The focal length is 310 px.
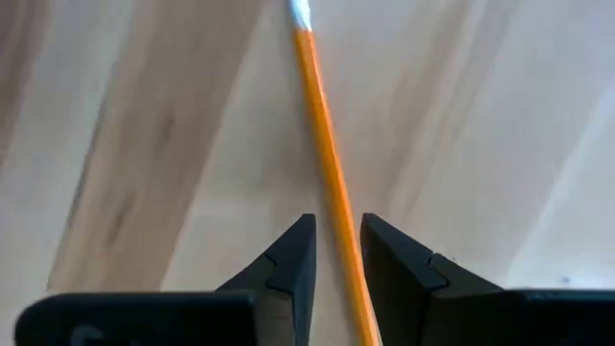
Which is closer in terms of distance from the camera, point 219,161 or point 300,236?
point 300,236

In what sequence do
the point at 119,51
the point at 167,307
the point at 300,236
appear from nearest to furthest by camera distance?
the point at 167,307 → the point at 300,236 → the point at 119,51

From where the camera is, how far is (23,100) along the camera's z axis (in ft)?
0.394

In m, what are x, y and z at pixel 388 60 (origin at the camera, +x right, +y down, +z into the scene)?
(0.029, -0.044, 0.121)

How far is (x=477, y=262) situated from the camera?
13.5 centimetres

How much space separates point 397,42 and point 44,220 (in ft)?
0.523

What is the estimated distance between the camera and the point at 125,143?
4.88 inches

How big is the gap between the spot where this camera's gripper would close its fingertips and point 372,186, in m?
0.027

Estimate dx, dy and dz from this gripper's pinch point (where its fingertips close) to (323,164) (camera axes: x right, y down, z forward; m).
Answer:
(-0.007, -0.022, 0.017)

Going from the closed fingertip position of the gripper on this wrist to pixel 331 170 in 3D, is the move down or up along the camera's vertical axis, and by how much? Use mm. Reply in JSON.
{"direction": "up", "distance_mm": 20}

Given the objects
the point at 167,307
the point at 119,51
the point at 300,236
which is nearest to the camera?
the point at 167,307

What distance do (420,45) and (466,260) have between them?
9.2 cm

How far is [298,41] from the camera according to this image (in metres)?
0.119

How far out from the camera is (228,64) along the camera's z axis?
12.0 cm

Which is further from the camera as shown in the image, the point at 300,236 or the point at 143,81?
the point at 143,81

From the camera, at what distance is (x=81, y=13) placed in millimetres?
116

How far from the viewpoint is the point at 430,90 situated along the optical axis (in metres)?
0.123

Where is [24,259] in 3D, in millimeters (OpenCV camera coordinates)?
(-122, 36, 131)

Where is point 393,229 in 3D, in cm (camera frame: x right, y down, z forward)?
(2.3, 1.6, 9.2)

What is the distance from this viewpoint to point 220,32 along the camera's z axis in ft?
0.386

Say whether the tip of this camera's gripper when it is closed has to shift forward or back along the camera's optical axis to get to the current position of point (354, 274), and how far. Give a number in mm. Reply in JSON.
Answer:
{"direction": "forward", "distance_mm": 24}

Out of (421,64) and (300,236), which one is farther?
(421,64)

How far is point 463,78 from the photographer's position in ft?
0.401

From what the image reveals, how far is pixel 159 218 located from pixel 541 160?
16.0 centimetres

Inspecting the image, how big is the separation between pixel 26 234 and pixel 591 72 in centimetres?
23.9

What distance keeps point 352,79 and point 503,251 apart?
0.321 feet

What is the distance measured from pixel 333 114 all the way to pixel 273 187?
0.125 ft
